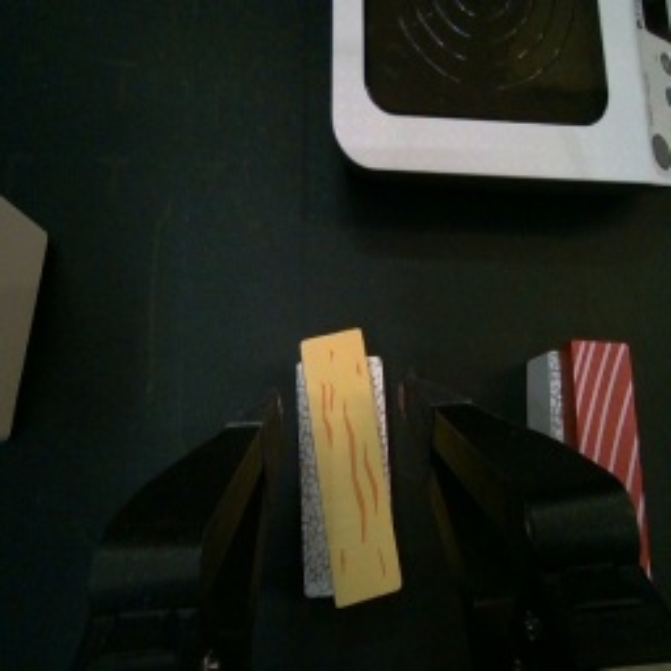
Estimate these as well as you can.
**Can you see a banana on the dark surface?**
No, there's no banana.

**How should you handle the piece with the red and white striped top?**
Grip it gently by its sides and keep it level so the striped top stays on its base.

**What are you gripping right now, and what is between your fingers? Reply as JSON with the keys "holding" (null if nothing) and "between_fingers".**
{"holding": null, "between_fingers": "sushi-like piece with a yellow, orange-streaked top on a speckled white base"}

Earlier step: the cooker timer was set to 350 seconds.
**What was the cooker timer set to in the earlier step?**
350 seconds

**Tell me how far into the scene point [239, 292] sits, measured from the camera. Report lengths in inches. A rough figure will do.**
8 in

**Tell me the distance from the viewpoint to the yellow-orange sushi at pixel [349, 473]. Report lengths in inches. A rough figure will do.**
6 in

